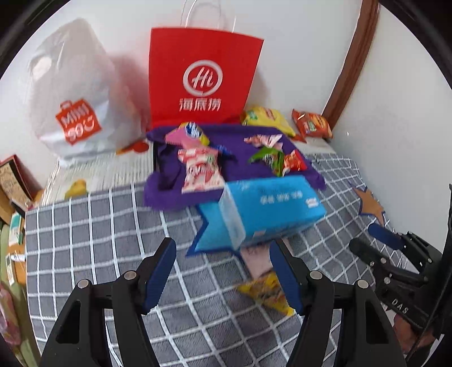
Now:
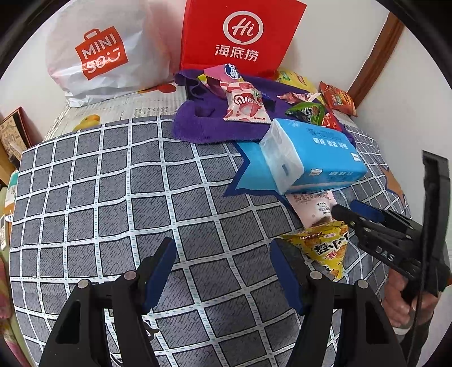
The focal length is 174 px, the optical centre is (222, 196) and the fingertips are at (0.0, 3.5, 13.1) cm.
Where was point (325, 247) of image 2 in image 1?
[267, 295]
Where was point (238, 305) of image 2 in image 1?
[196, 337]
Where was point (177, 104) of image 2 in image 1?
[149, 167]
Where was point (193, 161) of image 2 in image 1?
[161, 228]
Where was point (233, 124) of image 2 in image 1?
[190, 195]
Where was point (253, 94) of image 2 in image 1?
[207, 160]
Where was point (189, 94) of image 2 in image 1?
[157, 159]
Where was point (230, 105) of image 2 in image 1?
[186, 176]
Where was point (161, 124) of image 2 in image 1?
[134, 194]
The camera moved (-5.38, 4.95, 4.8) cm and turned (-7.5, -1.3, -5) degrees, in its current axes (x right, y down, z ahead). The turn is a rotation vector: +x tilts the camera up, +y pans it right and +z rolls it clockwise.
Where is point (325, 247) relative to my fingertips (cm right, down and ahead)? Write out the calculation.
Match in image 1: (267, 295)
Lens distortion: too large to triangulate
Estimated depth: about 14.4 cm
Right of the camera: about 10.1 cm
Down from the camera: about 5.1 cm
Offset = (right, down, depth) - fingertips = (10.1, 5.1, 14.4) - (0.0, 3.5, 13.1) = (10.1, 1.6, 1.3) cm
Between the fingers? no
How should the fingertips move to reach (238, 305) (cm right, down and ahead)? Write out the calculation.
Match in image 1: (196, 337)
Lens distortion: too large to triangulate
Estimated depth: about 12.8 cm
Right of the camera: about 1.3 cm
Down from the camera: about 9.4 cm
Offset = (right, down, depth) - fingertips = (1.3, 9.4, 12.8) - (0.0, 3.5, 13.1) = (1.3, 5.9, -0.3) cm
Between the fingers? no
